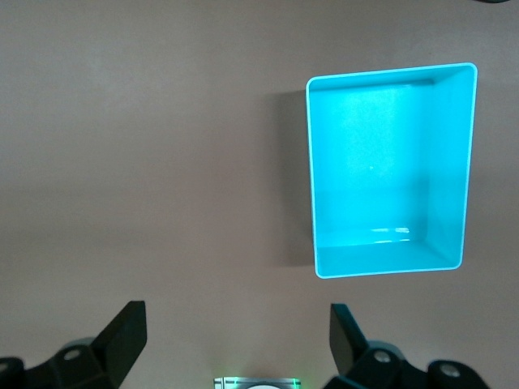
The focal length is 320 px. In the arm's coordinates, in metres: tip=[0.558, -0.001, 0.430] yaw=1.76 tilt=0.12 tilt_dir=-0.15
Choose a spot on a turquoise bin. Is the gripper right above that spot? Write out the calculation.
Turquoise bin: at (380, 262)
Where the gripper would land: (262, 174)
Error right in the image: about 0.206 m
Error up in the image: about -0.146 m
Image right, in the arm's axes = (cos(yaw), sin(yaw)) = (cos(1.76), sin(1.76)) = (-0.188, 0.982)
Image up, in the arm's axes = (-sin(yaw), cos(yaw)) = (-0.982, -0.188)
Move = error right * image right + error up * image up = 0.206 * (-0.188, 0.982) + (-0.146) * (-0.982, -0.188) = (0.105, 0.230) m
New position = tip + move = (0.558, -0.001) + (0.105, 0.230) = (0.663, 0.229) m
Distance to move = sqrt(0.105^2 + 0.230^2) = 0.253 m
Lined up (within 0.02 m)? 0.253 >= 0.02, so no
